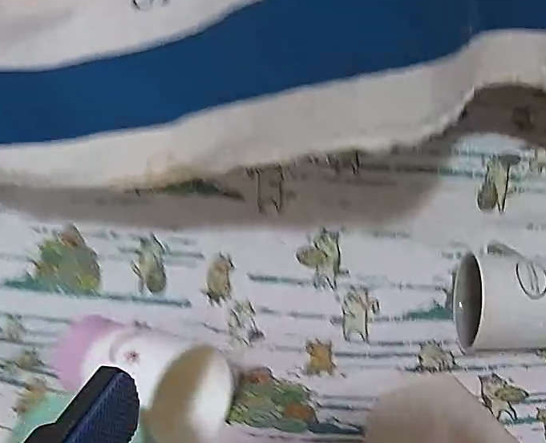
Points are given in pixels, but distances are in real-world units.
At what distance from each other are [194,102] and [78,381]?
19.8cm

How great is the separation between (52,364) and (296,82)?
29.9cm

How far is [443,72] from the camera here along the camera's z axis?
0.916 feet

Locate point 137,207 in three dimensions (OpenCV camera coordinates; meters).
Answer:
(-0.122, -0.013, 0.432)

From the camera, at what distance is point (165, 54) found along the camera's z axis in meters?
0.337

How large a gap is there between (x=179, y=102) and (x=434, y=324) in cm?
27.7

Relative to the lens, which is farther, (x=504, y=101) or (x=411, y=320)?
(x=504, y=101)

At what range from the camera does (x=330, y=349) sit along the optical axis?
1.265ft

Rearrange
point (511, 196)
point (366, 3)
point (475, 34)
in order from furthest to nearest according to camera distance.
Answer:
1. point (511, 196)
2. point (475, 34)
3. point (366, 3)

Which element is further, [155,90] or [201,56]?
[155,90]

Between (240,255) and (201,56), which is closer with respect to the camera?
(201,56)

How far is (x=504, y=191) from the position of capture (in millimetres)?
393

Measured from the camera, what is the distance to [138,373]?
262mm

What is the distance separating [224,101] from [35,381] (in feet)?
0.874

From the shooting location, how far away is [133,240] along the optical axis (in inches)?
17.29

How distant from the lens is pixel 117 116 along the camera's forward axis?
34.8 centimetres

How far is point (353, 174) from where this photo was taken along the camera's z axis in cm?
40.5

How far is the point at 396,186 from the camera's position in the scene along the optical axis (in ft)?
1.325

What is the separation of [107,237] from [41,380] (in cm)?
14.5

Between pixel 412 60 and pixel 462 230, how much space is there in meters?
0.194

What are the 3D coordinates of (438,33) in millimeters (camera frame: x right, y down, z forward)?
(96, -113, 265)

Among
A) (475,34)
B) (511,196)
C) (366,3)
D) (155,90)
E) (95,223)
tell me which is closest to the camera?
(366,3)

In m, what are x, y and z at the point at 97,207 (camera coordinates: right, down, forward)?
(-0.163, -0.013, 0.435)
